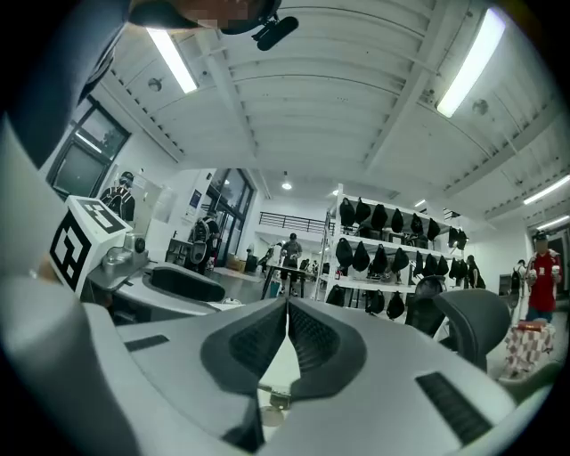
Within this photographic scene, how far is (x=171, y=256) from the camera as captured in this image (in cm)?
242.7

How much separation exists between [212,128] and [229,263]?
5058 millimetres

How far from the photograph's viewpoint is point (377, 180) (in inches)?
81.35

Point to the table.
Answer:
[283, 364]

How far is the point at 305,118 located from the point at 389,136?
1.117 meters

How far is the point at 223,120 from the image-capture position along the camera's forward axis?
1.665m

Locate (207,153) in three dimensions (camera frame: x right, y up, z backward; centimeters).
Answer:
(-171.5, 163.7, -244.5)

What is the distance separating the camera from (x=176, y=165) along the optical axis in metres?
2.470

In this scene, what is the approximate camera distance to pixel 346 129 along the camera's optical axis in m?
1.540

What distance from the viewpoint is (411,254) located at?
116.6 cm

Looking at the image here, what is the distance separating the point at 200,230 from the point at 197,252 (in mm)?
451

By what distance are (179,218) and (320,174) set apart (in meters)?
3.414

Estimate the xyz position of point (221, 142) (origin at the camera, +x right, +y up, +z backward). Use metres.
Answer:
(-1.231, 1.630, -2.112)

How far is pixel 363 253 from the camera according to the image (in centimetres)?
108.1

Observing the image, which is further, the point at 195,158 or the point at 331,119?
the point at 195,158

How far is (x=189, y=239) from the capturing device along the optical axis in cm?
324.2

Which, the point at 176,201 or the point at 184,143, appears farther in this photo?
the point at 176,201

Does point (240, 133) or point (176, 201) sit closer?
point (240, 133)
